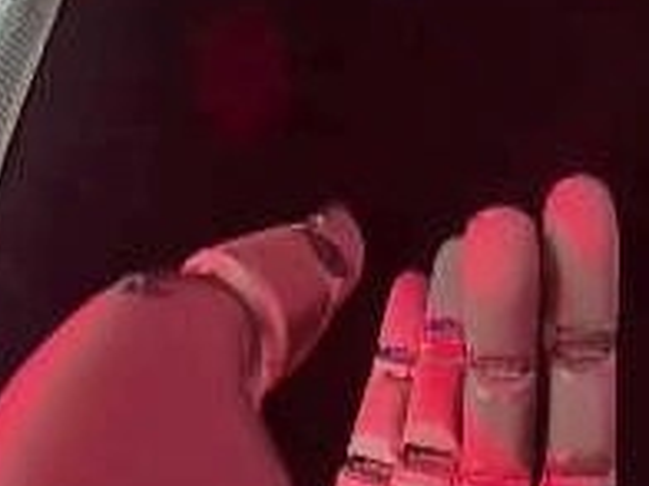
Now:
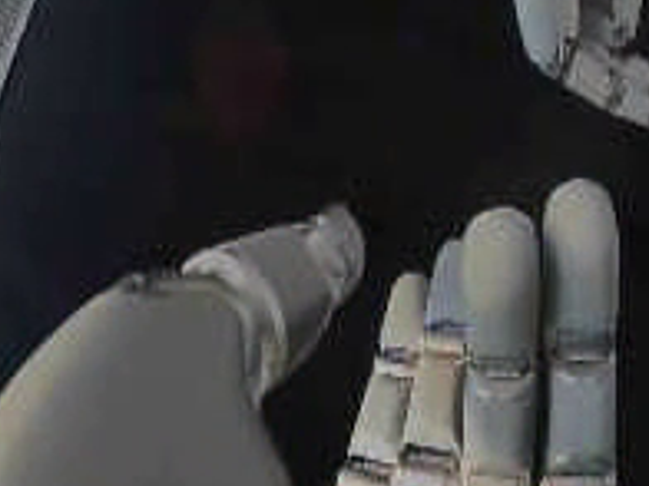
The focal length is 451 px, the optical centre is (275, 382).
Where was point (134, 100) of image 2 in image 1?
[148, 137]
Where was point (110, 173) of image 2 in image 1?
[125, 211]
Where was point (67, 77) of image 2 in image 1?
[82, 112]
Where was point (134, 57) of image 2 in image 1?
[148, 93]
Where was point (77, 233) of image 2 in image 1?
[92, 270]
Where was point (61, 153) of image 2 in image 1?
[75, 189]
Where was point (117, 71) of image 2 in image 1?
[132, 106]
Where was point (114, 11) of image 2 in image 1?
[128, 46]
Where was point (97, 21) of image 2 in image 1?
[111, 55]
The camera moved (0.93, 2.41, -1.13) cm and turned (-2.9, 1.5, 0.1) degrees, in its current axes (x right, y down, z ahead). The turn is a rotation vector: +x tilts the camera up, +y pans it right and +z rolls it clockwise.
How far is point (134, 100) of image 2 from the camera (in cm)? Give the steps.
Match in image 1: (148, 137)
Lens distortion: too large to triangulate
Depth by eye ~ 99.2 cm
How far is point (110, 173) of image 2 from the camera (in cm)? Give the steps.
Match in image 1: (125, 211)
Lens distortion: too large to triangulate
Depth by eye ~ 97.7 cm
